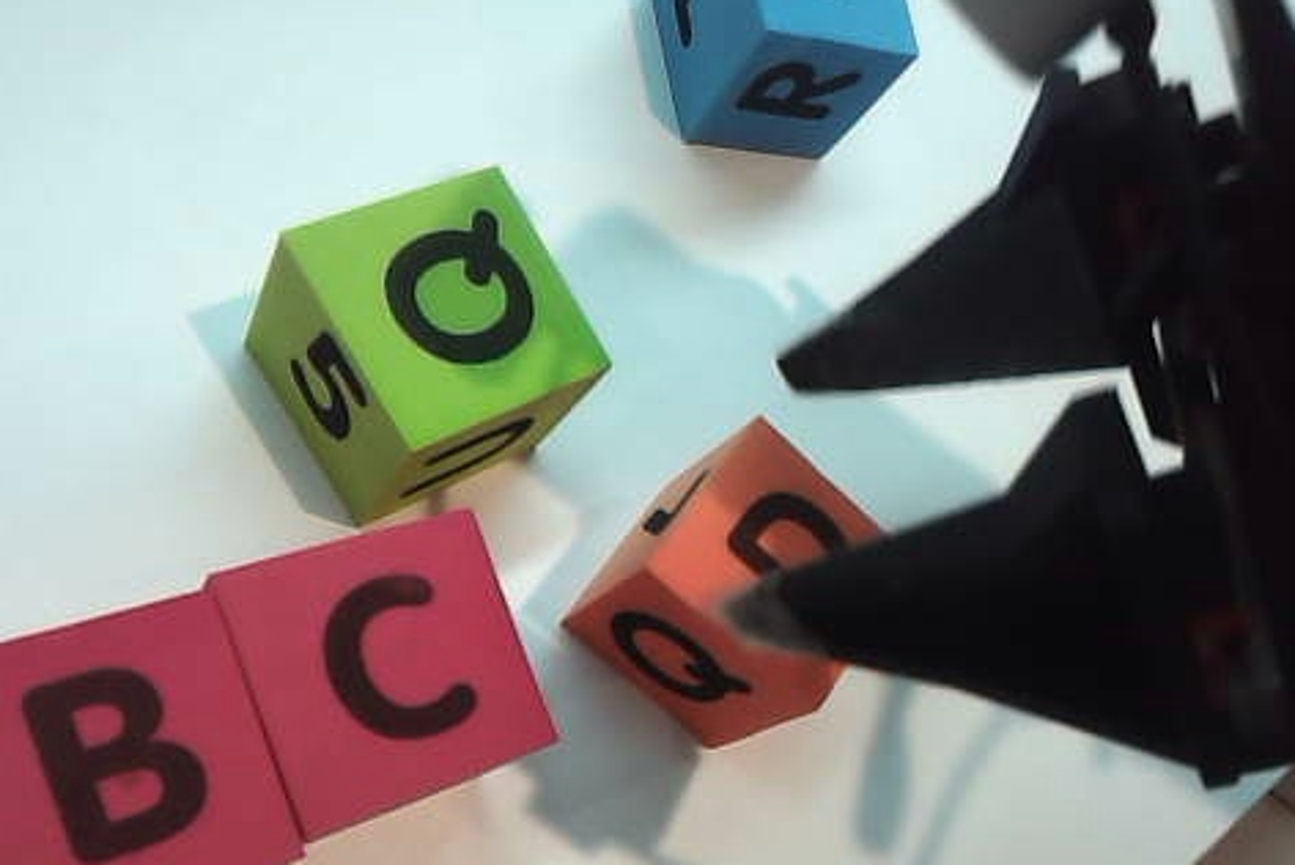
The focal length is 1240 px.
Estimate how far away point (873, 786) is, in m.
0.337
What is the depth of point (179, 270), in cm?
28.2
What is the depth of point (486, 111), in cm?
33.2
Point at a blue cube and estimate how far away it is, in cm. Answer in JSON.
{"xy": [786, 37], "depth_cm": 32.3}
